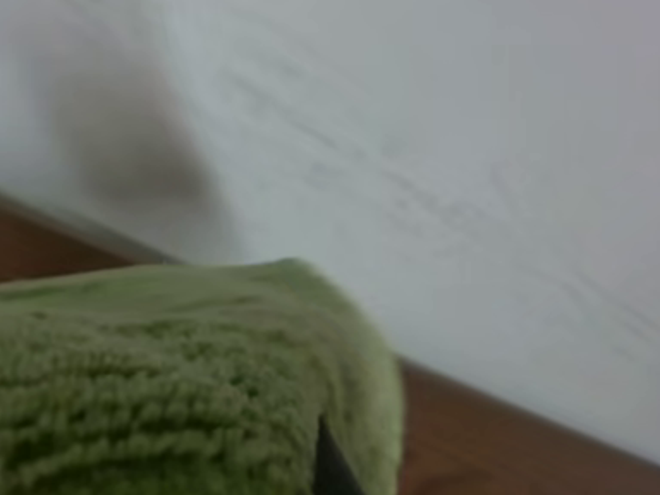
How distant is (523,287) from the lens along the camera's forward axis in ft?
1.366

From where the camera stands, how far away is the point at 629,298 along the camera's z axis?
0.419 meters

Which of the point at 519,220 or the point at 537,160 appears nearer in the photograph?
the point at 537,160

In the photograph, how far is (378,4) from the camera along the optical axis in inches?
9.81

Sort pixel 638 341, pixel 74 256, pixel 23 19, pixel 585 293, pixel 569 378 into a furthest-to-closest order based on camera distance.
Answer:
pixel 569 378 > pixel 638 341 > pixel 585 293 > pixel 74 256 > pixel 23 19

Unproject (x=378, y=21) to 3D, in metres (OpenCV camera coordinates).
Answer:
(0.022, -0.103, 0.256)

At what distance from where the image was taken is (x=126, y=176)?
0.333 m

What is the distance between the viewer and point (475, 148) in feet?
1.026

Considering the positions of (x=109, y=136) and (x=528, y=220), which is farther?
(x=528, y=220)

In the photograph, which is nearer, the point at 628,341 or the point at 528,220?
the point at 528,220

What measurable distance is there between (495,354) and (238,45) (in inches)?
13.99

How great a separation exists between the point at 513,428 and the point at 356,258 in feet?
0.891

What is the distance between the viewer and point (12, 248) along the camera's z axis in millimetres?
314

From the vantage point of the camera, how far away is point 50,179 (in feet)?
1.087

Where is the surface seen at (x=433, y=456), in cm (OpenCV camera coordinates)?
(8.3, 17.1, 46.6)

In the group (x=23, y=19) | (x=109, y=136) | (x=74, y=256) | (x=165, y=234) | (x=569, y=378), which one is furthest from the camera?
(x=569, y=378)

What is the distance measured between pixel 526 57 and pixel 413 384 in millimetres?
300

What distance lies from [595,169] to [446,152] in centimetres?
8.2

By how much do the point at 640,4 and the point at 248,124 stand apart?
18.7cm

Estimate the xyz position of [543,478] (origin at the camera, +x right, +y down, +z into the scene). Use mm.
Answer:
(199, 218, 545)

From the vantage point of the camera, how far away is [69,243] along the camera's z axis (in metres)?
0.338

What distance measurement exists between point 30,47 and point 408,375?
37.3 cm

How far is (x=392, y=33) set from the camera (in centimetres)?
26.0
